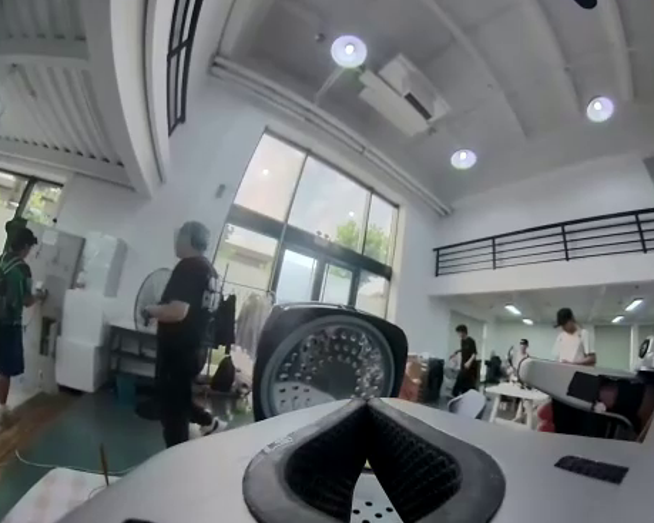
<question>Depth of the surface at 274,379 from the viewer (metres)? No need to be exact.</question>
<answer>0.28 metres</answer>
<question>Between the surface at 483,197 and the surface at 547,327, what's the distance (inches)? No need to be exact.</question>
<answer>169 inches</answer>
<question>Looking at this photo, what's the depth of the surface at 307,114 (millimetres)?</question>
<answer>3566 millimetres</answer>
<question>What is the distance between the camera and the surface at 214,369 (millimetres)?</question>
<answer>2372 millimetres</answer>
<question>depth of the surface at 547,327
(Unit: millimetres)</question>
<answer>4090 millimetres</answer>
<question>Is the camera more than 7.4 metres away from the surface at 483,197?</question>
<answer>Nope</answer>
